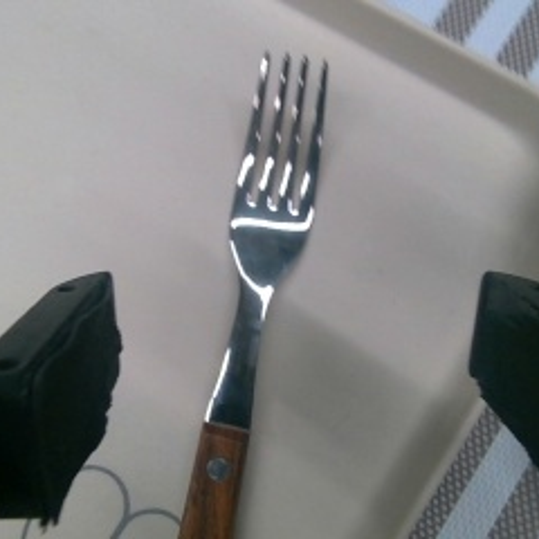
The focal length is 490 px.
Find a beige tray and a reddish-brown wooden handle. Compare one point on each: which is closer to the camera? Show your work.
Beige tray: at (7, 135), depth ~ 16.5 cm
Reddish-brown wooden handle: at (209, 510), depth ~ 13.6 cm
Depths: 13.6 < 16.5
Closer: reddish-brown wooden handle
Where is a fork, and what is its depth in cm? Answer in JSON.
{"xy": [272, 205], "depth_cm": 15.4}
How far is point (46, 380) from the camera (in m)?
0.060
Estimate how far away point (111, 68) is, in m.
0.166
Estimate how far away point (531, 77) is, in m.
0.157
